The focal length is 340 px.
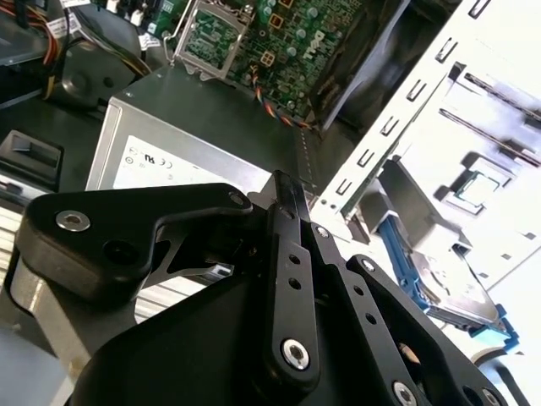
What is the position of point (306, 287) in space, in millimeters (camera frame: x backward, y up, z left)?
(-82, -21, -9)

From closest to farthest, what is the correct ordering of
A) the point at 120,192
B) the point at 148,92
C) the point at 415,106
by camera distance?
the point at 120,192 → the point at 415,106 → the point at 148,92

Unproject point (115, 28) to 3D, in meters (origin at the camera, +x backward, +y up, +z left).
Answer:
(-0.311, 0.163, 0.145)

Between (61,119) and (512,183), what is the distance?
0.491 metres

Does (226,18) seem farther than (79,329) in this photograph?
Yes

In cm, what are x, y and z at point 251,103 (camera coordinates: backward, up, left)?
(-31.8, 9.4, 1.7)

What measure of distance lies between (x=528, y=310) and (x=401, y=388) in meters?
0.629

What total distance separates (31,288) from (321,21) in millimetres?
305

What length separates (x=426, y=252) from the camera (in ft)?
0.876

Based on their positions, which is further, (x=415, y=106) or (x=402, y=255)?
(x=402, y=255)

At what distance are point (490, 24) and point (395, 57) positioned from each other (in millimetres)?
203

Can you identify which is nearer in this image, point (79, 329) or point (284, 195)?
point (79, 329)

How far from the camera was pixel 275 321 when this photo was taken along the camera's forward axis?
0.066 metres

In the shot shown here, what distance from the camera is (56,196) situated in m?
0.075

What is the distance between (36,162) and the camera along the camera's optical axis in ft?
0.715

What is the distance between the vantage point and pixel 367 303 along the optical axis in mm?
88

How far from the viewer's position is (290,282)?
8.4cm

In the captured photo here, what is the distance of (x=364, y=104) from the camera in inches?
7.69

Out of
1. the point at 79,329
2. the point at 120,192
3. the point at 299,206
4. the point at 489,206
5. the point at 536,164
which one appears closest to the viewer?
the point at 79,329

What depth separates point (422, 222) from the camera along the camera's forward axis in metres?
0.273

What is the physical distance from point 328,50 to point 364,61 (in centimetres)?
14.1

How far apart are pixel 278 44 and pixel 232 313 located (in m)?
0.287

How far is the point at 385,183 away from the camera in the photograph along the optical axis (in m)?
0.363
